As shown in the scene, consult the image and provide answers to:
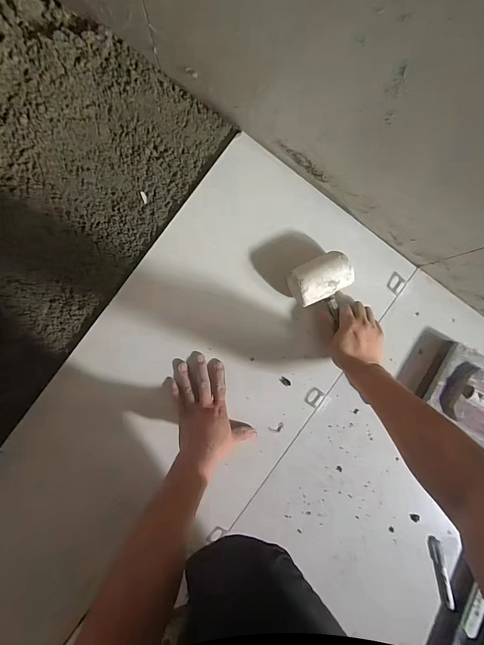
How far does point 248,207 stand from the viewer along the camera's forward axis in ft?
1.95

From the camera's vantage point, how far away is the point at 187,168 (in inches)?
23.70

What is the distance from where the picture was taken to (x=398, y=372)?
2.032 feet

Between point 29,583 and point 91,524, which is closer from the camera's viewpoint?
point 29,583

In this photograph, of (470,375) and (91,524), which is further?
(91,524)

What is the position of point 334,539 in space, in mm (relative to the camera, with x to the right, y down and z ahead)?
(173, 406, 613)

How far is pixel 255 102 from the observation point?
51.1cm

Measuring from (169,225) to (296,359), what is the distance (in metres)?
0.34

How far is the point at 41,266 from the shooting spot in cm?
59.1

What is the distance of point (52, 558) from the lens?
0.63m

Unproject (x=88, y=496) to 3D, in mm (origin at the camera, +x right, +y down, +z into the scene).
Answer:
(-326, 370, 696)

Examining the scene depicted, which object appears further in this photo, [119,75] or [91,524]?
[91,524]

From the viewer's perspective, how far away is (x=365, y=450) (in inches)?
24.19

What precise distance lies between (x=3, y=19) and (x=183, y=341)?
0.66 metres

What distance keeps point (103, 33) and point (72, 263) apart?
41.0 cm

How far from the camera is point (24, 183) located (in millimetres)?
589

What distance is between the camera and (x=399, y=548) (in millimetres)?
618

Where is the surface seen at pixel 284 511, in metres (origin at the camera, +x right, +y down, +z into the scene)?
(0.078, 0.348, 0.605)

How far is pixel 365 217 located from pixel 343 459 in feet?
1.46

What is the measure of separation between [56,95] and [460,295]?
0.83 metres

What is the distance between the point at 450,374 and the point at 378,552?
1.182 feet
